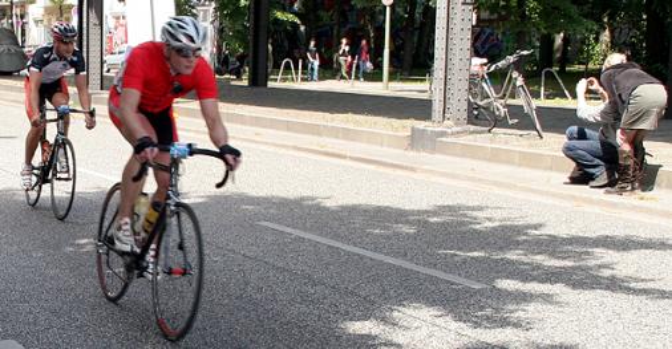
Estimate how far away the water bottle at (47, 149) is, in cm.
885.9
